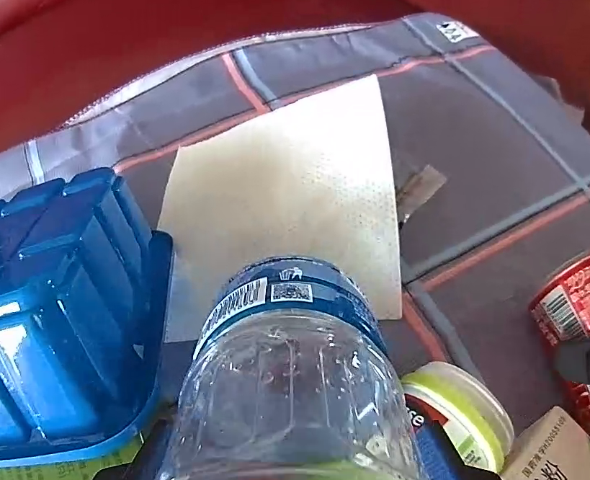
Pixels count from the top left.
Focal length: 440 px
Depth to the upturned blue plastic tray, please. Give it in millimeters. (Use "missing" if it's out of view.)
107 millimetres
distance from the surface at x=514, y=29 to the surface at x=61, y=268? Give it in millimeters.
613 millimetres
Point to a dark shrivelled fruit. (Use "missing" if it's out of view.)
missing
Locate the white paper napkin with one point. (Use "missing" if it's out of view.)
x=293, y=197
